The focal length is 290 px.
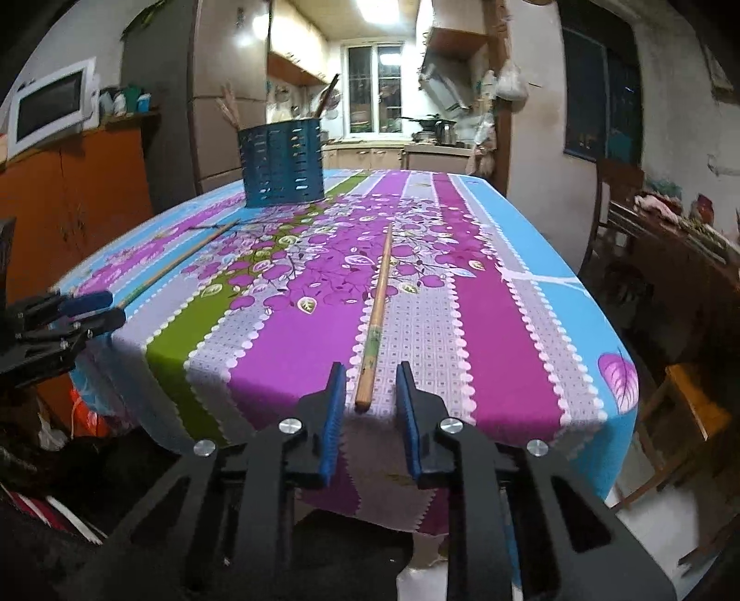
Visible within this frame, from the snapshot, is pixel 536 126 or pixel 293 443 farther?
pixel 536 126

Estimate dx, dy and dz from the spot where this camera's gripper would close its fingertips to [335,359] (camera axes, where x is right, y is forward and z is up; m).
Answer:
(-0.020, 0.016, 0.009)

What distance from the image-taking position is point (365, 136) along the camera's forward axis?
3.184m

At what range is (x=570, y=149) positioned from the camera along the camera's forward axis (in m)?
1.188

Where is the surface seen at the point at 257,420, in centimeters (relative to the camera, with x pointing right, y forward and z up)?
(-6.1, 13.4, -6.1)

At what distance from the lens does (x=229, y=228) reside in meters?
0.350

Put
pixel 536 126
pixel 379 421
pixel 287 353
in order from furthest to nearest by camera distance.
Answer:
pixel 536 126, pixel 287 353, pixel 379 421

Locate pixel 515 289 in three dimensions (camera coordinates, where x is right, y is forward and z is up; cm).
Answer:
(11.2, 20.1, 1.3)

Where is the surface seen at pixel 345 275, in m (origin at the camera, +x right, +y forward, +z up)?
(-0.021, 0.221, 0.024)

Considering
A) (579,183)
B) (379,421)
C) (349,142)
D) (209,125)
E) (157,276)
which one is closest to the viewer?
(379,421)

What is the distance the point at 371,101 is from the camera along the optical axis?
2.971 metres

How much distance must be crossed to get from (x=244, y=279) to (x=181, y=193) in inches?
42.78

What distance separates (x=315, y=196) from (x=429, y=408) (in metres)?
0.416

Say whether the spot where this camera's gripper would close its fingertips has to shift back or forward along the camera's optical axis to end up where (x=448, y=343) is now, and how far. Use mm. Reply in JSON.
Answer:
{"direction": "forward", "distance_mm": 24}

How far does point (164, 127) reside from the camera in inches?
30.10

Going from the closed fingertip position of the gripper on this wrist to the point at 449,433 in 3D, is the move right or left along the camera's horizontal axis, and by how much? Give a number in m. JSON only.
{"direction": "right", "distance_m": 0.021}

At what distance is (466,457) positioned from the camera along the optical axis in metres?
0.064

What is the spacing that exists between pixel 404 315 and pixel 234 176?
1242 millimetres

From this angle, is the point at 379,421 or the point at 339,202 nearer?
the point at 379,421

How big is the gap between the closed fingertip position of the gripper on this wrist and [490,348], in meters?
0.069

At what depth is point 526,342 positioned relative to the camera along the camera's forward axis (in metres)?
0.151

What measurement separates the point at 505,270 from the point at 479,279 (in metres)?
0.035

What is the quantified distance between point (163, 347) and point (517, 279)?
27.0 cm

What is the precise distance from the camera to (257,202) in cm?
43.6

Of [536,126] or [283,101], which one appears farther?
[283,101]

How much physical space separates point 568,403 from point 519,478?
0.248 ft

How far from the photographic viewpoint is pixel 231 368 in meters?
0.138
